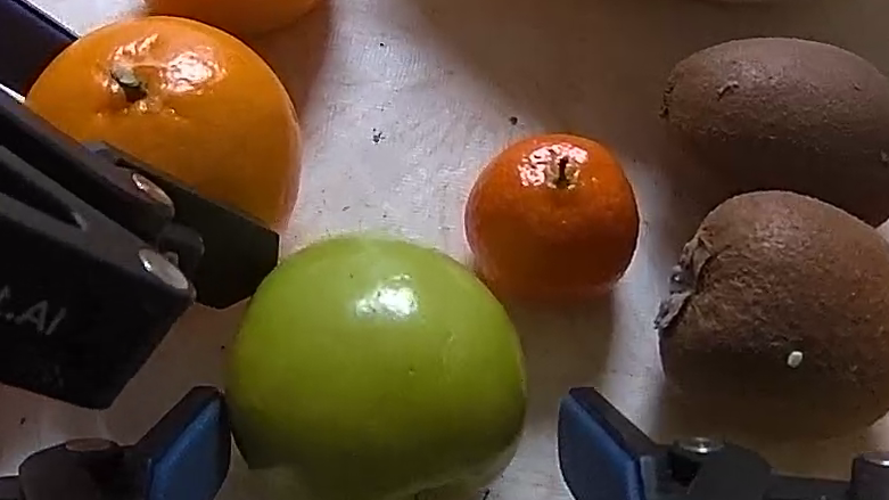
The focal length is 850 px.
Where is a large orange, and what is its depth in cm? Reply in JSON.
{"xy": [170, 91], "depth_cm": 15.8}
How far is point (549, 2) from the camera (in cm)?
22.9
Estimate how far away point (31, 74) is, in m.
0.179
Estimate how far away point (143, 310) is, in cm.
9.2
